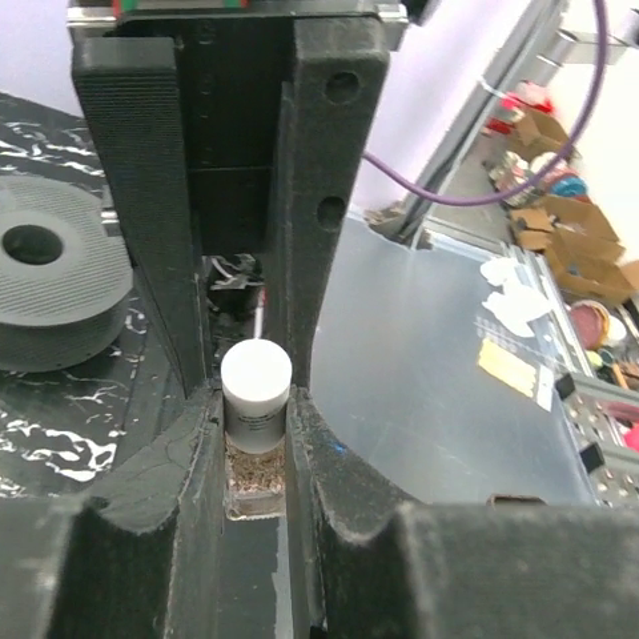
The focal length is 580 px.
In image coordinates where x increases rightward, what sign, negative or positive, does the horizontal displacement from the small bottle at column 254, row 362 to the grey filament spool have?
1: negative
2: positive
1
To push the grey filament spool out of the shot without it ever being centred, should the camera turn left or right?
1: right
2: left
1
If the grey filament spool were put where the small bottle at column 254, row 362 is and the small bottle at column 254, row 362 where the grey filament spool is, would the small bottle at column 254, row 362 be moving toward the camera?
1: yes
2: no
2
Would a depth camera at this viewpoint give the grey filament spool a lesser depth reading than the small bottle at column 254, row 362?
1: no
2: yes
1
